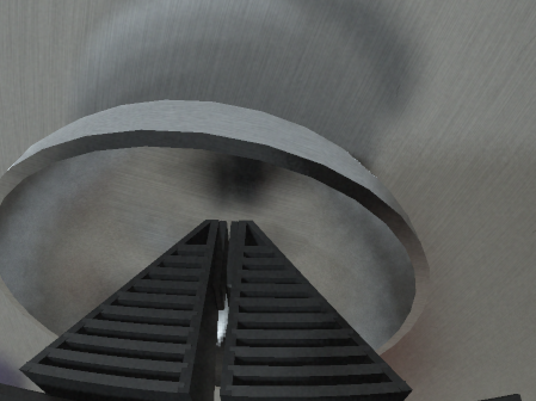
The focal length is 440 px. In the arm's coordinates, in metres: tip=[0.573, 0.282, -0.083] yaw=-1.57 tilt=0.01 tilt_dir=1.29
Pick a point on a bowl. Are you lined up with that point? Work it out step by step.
Bowl: at (168, 192)
Where the gripper would land: (232, 214)
Offset right in the image ≈ -0.016 m
Offset up in the image ≈ 0.008 m
Image right, in the arm's axes = (cos(yaw), sin(yaw)) = (cos(-1.57), sin(-1.57)) = (0.001, -1.000)
Image up, in the arm's axes = (-sin(yaw), cos(yaw)) = (1.000, 0.001)
Move = offset right × image right + offset up × image up = -0.016 × (0.001, -1.000) + 0.008 × (1.000, 0.001) = (0.008, 0.016) m
Goal = tip + move = (0.573, 0.282) + (0.008, 0.016) = (0.581, 0.298) m
Distance to move = √(0.008² + 0.016²) = 0.018 m
Lined up (within 0.02 m)? 0.018 < 0.02, so yes
